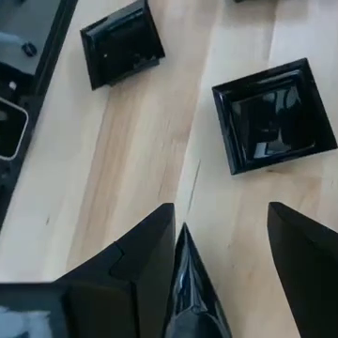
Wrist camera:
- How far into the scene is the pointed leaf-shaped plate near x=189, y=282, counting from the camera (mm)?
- 176 mm
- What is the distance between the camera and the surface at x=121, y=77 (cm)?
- 24.1 cm
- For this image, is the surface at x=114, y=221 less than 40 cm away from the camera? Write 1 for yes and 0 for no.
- 1
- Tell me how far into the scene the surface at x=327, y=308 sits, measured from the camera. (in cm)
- 6.8 cm
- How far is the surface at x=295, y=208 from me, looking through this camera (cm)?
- 17.9 cm
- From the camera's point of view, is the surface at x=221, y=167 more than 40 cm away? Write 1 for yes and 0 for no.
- 0
